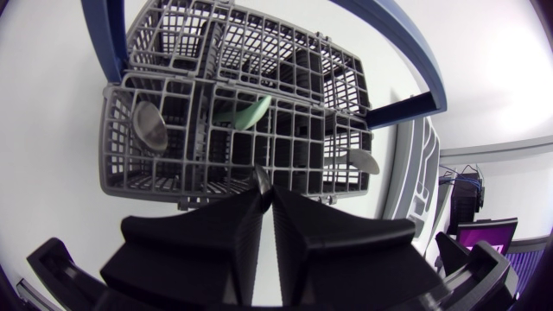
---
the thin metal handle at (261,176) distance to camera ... 10.8cm
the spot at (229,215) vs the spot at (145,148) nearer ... the spot at (229,215)
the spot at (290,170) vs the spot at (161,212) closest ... the spot at (290,170)
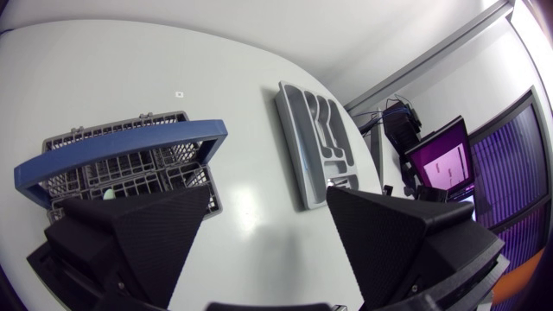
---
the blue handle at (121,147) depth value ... 10.6cm
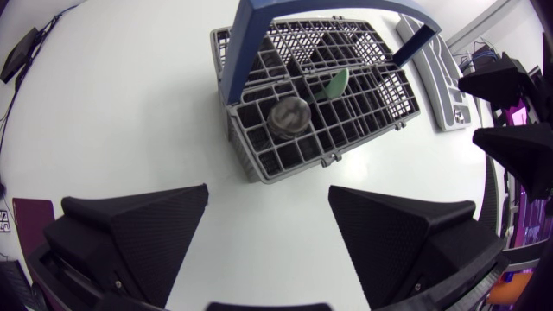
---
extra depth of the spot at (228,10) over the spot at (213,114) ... 5.5cm
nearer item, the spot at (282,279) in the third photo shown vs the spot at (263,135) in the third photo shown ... the spot at (263,135) in the third photo shown
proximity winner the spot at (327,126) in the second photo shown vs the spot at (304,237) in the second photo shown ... the spot at (304,237) in the second photo shown
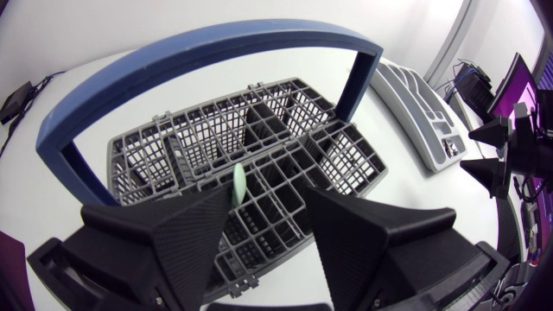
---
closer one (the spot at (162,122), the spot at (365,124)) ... the spot at (162,122)
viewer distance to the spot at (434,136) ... 35.5cm
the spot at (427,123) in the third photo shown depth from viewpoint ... 35.4cm
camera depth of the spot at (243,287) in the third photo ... 21.2cm
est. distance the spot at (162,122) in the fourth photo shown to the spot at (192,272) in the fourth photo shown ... 13.3cm
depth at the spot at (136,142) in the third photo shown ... 23.2cm
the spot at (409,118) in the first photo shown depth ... 12.9cm
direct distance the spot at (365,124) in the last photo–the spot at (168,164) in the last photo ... 37.8cm
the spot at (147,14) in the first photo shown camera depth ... 9.9cm
